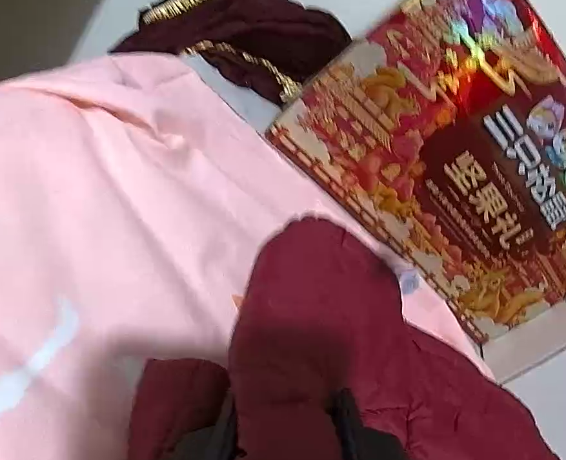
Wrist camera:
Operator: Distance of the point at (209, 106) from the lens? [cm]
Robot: About 32.3 centimeters.
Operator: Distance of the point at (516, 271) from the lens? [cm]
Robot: About 41.6 centimeters.
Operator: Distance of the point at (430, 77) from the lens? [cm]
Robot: About 33.2 centimeters.
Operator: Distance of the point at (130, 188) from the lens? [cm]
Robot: About 18.9 centimeters.
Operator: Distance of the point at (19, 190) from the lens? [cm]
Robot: About 14.2 centimeters.
